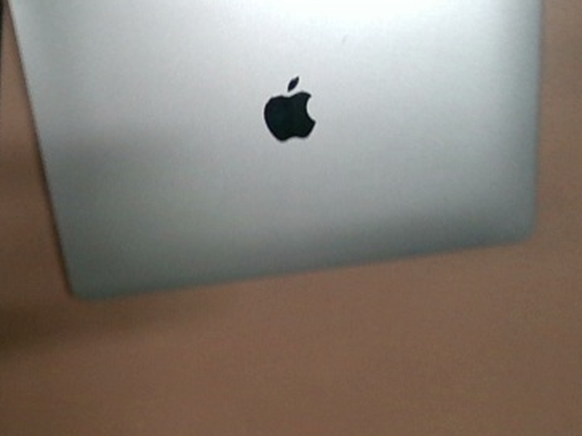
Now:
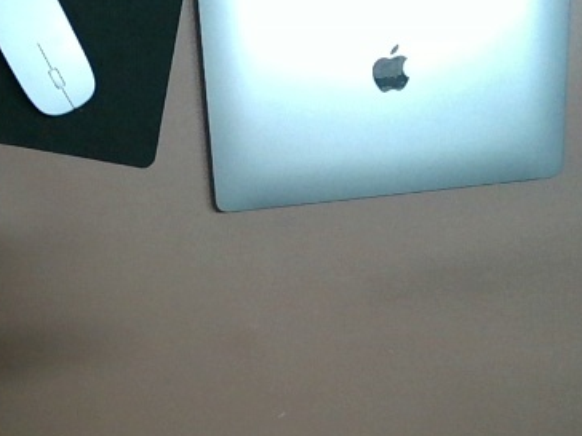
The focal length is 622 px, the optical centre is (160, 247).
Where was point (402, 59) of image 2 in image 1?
[304, 97]
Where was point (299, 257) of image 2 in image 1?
[189, 349]
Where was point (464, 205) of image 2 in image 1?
[402, 278]
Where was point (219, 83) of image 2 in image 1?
[59, 140]
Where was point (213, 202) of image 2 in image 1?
[68, 287]
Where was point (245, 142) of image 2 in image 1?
[101, 214]
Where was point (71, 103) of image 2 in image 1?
out of view
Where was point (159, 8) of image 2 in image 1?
out of view
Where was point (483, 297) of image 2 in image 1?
[432, 389]
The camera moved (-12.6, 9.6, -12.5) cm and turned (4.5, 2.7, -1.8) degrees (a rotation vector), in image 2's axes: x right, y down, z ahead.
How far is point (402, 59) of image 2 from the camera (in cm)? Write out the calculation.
Same point in image 1: (304, 97)
Lens distortion: small
Corrected for the turn = (304, 97) rotated by (-4.5, -2.7, 1.8) degrees = (275, 153)
Parallax in x = 275 - 402 = -127 px
Pixels from centre = 275 - 160 = 115 px
Depth = (focal length * move right - pixels from centre * move ahead) / parallax = (622 * (-12.6) - 115 * (-12.5)) / (-127) = (-7837.2 - (-1437.5)) / (-127) = -6399.7 / (-127) = 50.4 cm
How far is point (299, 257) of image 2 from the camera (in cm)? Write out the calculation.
Same point in image 1: (189, 349)
Lens distortion: small
Corrected for the turn = (189, 349) rotated by (-4.5, -2.7, 1.8) degrees = (156, 400)
Parallax in x = 156 - 299 = -143 px
Pixels from centre = 156 - 160 = -4 px
Depth = (focal length * move right - pixels from centre * move ahead) / parallax = (622 * (-12.6) - (-4) * (-12.5)) / (-143) = (-7837.2 - 50) / (-143) = -7887.2 / (-143) = 55.2 cm
